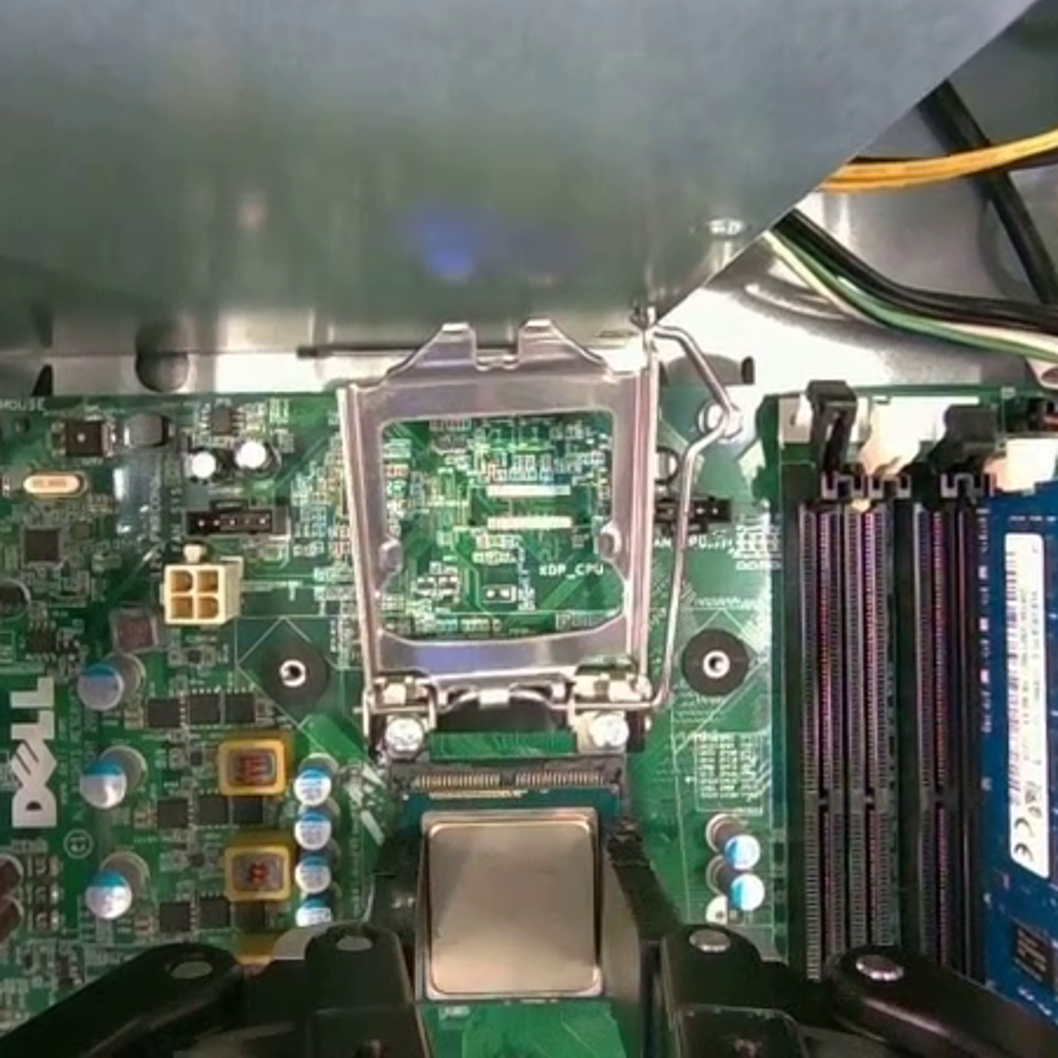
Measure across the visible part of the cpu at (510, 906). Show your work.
Real size ~ 3.3 cm
Endpoints: (508, 811), (512, 1001)
Size in the image = sqrt((512 - 508)**2 + (1001 - 811)**2) = 190 px
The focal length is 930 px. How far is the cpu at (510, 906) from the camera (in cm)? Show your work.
Distance from the camera = focal length * real size / size in the image = 930 * 3.3 / 190 = 16.2 cm
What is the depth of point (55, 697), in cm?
16.4
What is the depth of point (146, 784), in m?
0.164
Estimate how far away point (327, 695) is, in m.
0.165
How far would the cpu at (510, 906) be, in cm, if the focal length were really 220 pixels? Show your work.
Distance from the camera = focal length * real size / size in the image = 220 * 3.3 / 190 = 3.8 cm
